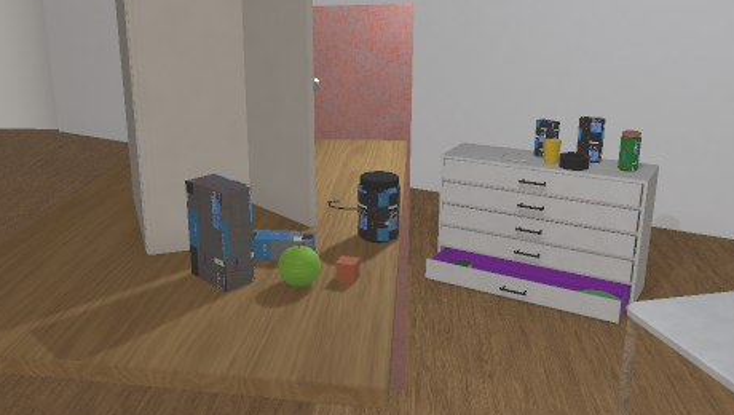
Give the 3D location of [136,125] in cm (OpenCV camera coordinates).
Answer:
(-40.3, -14.4, 119.0)

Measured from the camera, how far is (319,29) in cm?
202.6

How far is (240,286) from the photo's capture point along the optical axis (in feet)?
3.761

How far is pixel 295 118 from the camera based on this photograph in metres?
1.364

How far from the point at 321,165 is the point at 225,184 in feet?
2.456

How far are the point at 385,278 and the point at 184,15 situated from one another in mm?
559

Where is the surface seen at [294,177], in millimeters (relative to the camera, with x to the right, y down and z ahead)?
(-146, -59, 1410)

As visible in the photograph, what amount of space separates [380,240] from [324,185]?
0.385 meters

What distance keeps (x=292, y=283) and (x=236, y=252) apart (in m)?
0.102

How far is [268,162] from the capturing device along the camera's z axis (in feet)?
4.800

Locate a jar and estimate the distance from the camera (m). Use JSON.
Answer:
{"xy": [378, 206], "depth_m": 1.313}

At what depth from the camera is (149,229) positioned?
125.0 centimetres

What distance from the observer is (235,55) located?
1.214 m

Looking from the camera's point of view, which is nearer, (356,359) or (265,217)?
(356,359)

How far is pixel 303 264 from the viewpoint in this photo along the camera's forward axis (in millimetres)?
1123

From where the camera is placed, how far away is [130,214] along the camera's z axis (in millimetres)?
1472
